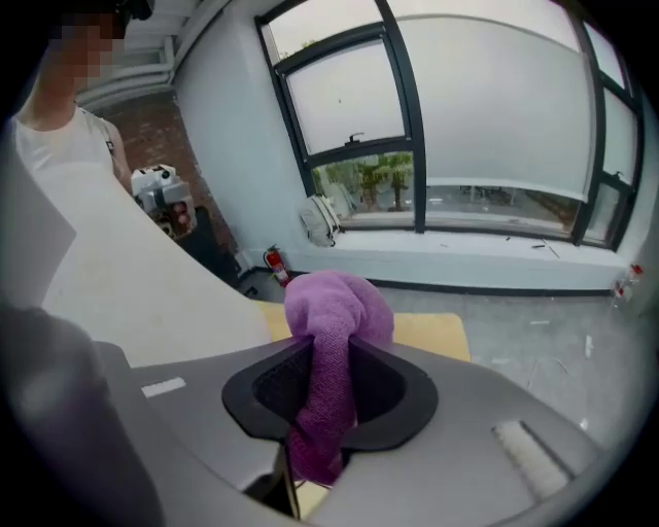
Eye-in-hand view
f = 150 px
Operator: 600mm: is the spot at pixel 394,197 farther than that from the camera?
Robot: yes
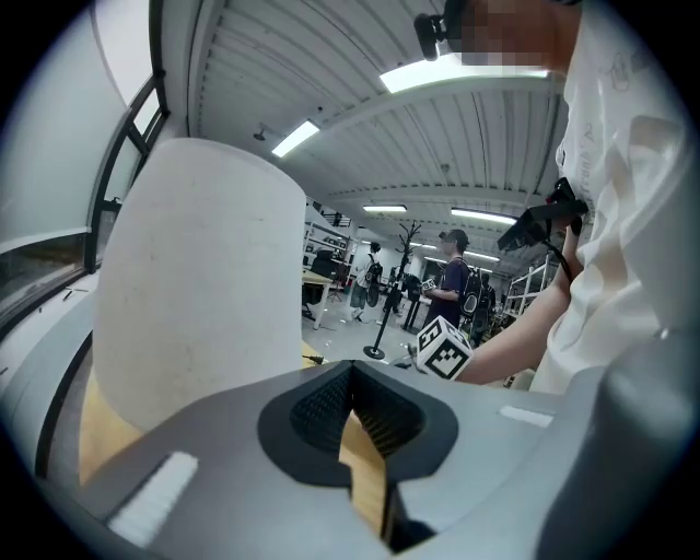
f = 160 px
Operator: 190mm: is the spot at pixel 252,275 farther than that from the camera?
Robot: no
